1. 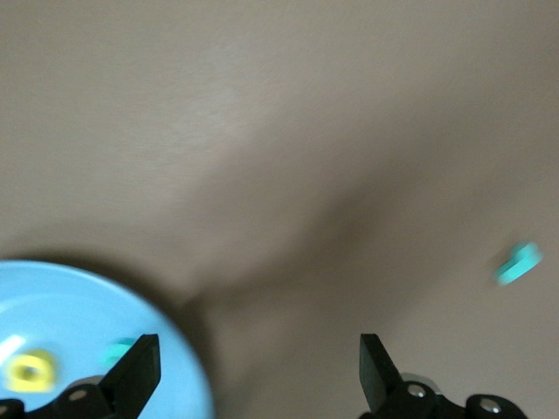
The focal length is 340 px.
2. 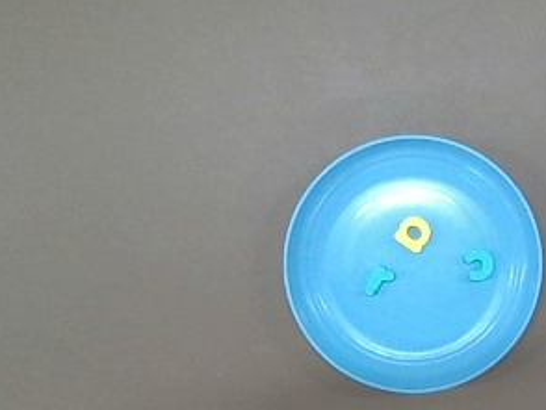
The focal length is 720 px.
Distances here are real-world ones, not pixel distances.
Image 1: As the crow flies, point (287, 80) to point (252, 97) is 0.9 inches.
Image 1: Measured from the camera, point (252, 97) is 7.9 inches away.
